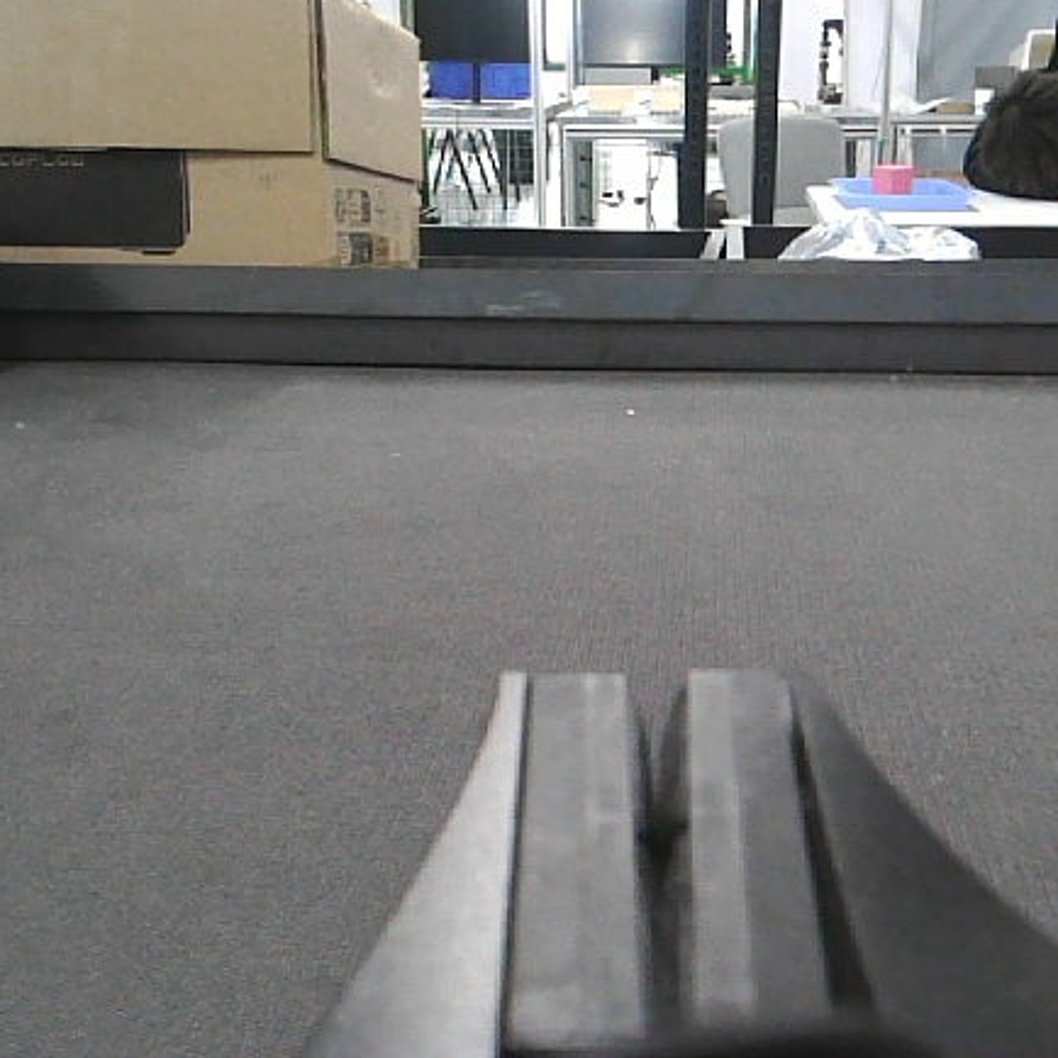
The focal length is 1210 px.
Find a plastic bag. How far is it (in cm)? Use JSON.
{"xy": [861, 235], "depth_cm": 155.5}
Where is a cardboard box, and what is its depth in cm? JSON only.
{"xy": [240, 108], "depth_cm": 90.0}
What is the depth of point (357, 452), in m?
0.738
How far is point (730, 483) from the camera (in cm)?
67.8
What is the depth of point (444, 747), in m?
0.429
